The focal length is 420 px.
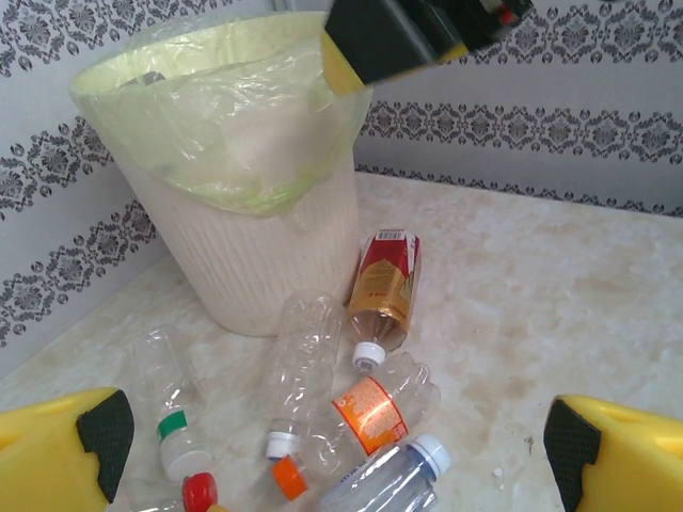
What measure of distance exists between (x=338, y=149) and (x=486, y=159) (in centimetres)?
42.6

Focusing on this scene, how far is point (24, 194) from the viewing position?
1.646 feet

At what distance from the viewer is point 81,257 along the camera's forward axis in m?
0.574

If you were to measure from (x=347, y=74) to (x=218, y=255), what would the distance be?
247mm

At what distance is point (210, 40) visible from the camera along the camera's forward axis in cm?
51.0

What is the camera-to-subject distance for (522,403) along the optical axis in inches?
15.00

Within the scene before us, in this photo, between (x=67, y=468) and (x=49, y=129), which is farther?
(x=49, y=129)

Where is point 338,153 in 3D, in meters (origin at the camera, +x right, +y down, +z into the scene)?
(0.004, -0.098, 0.388)

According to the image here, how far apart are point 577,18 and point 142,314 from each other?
694 mm

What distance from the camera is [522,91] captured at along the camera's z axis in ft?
2.041

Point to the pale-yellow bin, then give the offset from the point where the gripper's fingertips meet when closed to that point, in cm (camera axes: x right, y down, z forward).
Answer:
(245, 245), offset (-8.5, -4.7, 30.7)

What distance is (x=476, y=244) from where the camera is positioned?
566 mm

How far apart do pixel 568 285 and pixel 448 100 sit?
37.0 cm

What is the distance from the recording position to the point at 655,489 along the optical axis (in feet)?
0.211

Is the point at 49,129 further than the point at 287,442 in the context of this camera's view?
Yes

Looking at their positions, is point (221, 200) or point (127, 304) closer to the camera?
point (221, 200)

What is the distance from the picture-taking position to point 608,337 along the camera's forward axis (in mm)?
419

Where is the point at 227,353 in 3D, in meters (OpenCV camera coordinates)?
(-0.125, 0.110, 0.492)
